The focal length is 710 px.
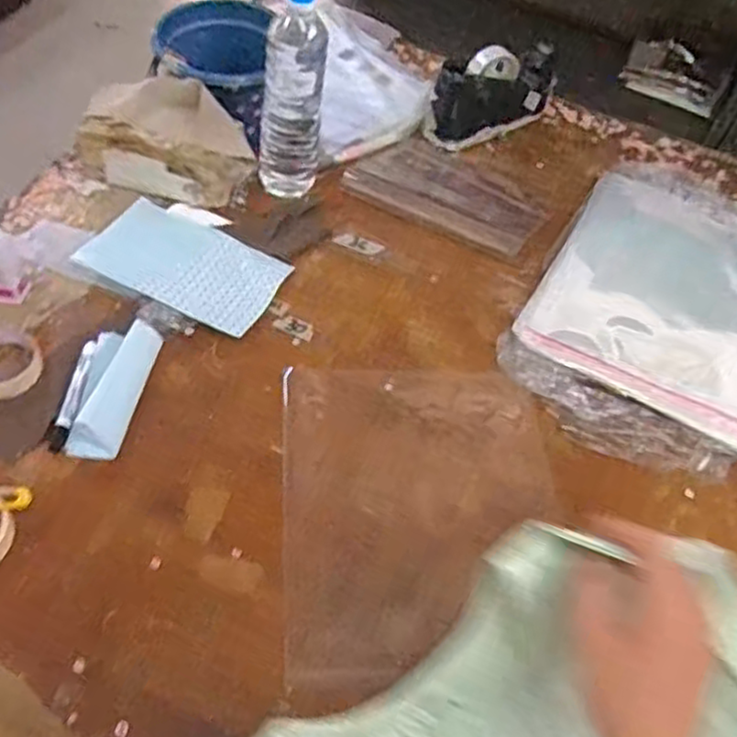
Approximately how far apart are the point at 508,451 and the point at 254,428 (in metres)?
0.285

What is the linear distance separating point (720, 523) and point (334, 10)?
3.371 feet

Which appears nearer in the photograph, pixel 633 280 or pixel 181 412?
pixel 181 412

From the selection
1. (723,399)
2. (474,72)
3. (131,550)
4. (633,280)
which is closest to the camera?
(131,550)

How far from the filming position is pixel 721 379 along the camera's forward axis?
0.879 m

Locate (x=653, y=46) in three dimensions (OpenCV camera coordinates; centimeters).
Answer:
(84.1, -94.8, 227.0)

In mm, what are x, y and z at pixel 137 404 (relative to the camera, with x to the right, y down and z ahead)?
(-258, 41, 778)

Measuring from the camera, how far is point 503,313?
93.7cm

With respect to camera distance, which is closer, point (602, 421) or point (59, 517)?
point (59, 517)

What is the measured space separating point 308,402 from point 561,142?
2.019 ft

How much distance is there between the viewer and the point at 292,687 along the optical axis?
631 mm

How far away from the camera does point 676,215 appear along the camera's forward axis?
998 millimetres

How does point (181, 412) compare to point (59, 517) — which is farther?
point (181, 412)

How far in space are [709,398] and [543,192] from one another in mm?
398

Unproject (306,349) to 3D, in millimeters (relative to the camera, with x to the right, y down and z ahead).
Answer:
(-77, -21, 871)

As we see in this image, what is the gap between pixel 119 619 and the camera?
634 millimetres

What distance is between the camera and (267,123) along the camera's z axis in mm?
957

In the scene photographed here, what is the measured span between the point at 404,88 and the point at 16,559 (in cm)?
90.7

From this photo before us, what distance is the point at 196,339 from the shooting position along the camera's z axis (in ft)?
2.765

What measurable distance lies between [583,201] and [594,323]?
0.777 feet

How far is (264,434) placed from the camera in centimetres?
78.6

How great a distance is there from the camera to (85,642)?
2.024 feet

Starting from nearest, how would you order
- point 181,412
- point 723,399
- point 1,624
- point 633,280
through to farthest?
point 1,624 → point 181,412 → point 723,399 → point 633,280
